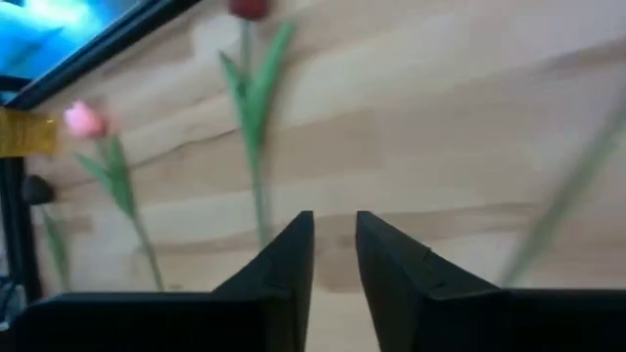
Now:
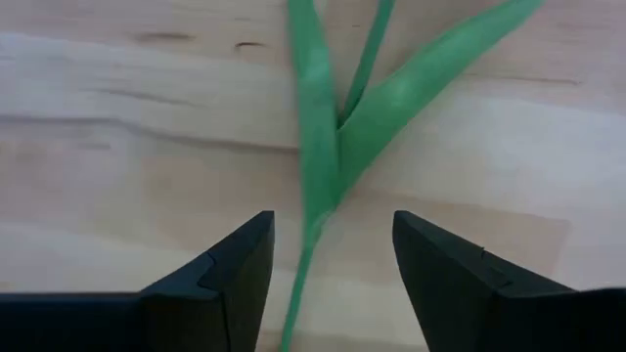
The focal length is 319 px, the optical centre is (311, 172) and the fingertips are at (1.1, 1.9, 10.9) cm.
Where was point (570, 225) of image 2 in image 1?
[373, 111]
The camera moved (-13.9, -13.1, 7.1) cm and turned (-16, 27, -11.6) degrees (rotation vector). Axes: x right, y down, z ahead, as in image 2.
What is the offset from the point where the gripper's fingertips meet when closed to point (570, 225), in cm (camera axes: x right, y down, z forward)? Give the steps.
In image 1: (373, 111)
Lens distortion: small
Corrected for the turn = (373, 111) rotated by (16, -27, 11.6) degrees = (241, 8)
Shift in x = 241 − 570 = -329 px
Pixels from centre = 241 − 311 = -70 px
Depth = (focal length × move right − pixels from centre × move ahead) / shift = (319 × (-13.9) − (-70) × 7.1) / (-329) = (-4434.1 − (-497)) / (-329) = -3937.1 / (-329) = 12.0 cm
Right of the camera = (x − centre x) × depth / focal length = (570 − 311) × 12.0 / 319 = 9.7 cm
Down from the camera = (y − centre y) × depth / focal length = (225 − 172) × 12.0 / 319 = 2.0 cm
From the fingertips = (right, down, depth) − fingertips = (9.7, 2.0, 12.0) − (1.1, 1.9, 10.9) = (8.6, 0.1, 1.1) cm
Between the fingers? no
